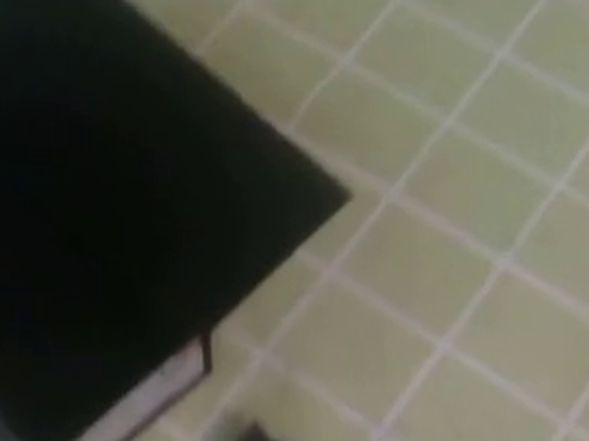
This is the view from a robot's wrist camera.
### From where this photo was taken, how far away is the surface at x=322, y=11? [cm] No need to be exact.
54 cm

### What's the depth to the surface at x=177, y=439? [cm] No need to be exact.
44 cm

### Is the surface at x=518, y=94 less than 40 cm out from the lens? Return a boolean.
false

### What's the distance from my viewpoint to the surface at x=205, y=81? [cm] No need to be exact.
46 cm

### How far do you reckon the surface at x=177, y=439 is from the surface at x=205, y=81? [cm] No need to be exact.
12 cm

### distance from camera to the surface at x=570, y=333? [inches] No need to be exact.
18 in

